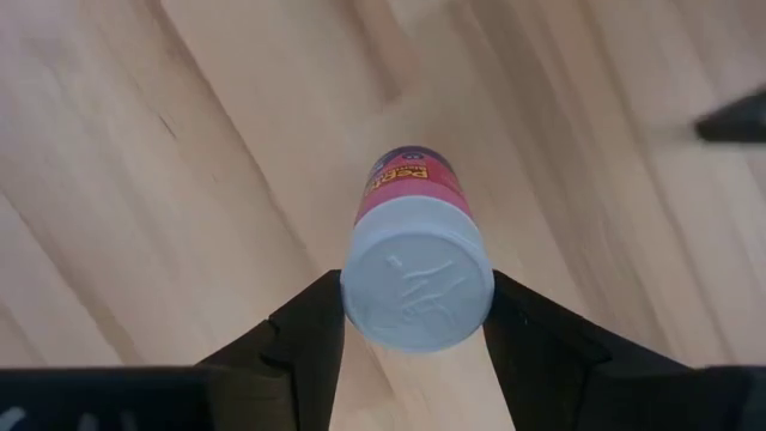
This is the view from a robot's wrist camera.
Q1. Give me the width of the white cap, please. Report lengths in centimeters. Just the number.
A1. 3.4

